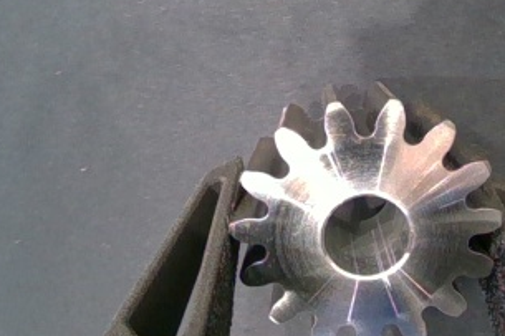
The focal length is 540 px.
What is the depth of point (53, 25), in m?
0.16
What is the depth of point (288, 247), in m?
0.10
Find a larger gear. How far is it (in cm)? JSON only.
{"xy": [366, 229], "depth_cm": 10.9}
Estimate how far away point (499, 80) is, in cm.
12.8
